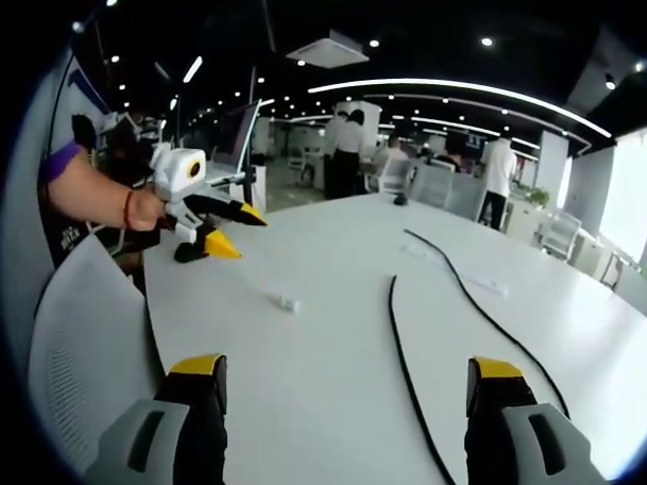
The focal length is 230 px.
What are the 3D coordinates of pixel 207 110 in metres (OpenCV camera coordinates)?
(-2.540, -2.859, 3.783)

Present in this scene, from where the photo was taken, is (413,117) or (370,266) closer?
(370,266)

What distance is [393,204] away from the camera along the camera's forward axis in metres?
1.02

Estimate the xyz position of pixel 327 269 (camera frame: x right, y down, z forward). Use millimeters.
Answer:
(9, 56, 464)

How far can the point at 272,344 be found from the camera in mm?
281

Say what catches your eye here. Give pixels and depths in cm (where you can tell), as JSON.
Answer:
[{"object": "cable", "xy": [410, 386]}, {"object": "gland", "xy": [286, 302], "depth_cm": 36.2}]

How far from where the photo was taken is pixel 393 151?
277.2cm

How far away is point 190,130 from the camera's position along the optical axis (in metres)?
3.83

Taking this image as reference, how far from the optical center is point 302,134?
5091 mm

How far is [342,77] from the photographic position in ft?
12.83

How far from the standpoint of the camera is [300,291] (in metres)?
0.39

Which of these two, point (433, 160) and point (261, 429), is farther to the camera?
point (433, 160)

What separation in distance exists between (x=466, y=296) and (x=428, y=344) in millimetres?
181

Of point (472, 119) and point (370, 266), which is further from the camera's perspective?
point (472, 119)

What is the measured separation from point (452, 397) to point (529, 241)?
136.29 inches

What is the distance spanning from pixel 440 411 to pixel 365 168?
10.299 ft

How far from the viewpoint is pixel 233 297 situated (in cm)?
36.3
